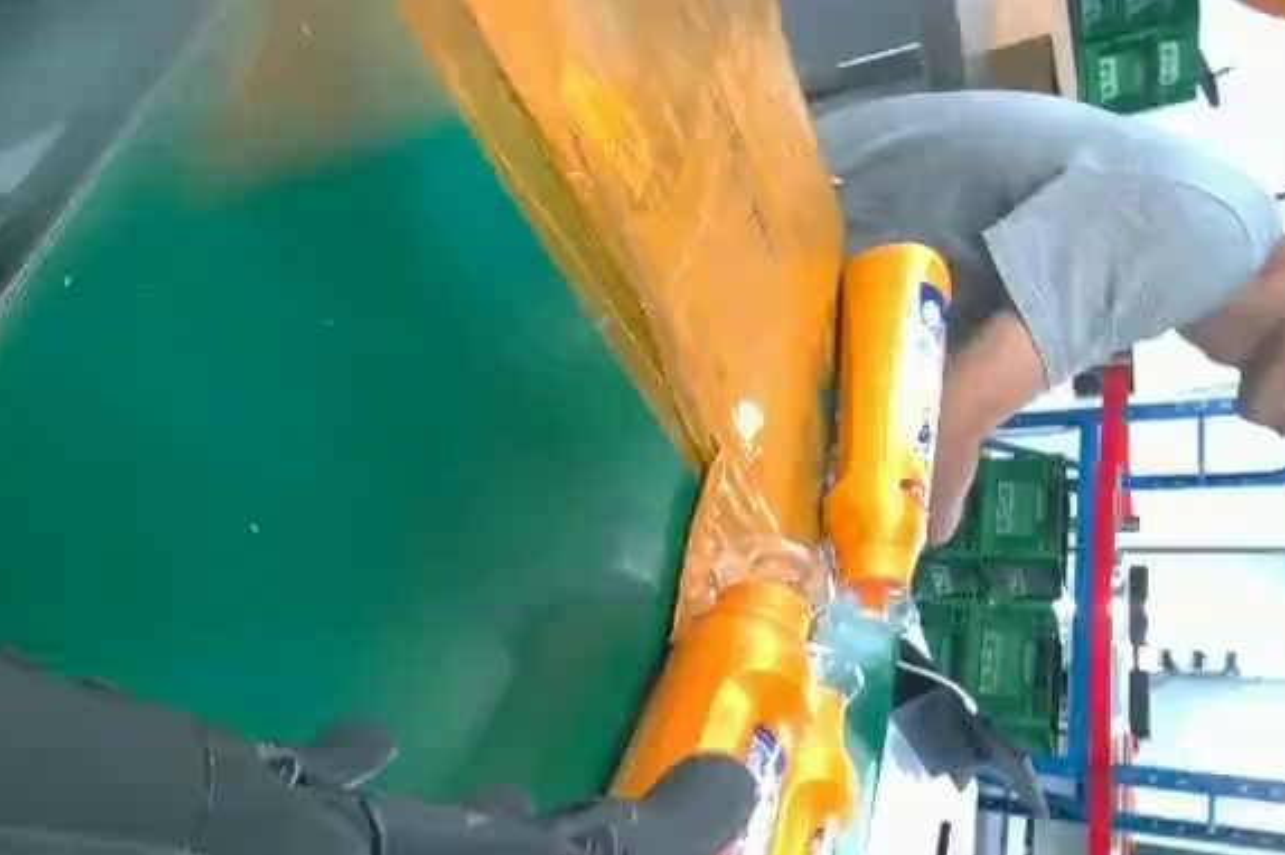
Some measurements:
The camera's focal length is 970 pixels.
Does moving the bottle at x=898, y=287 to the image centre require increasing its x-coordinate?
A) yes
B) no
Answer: B) no
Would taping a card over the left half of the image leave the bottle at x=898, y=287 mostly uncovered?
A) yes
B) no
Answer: A) yes
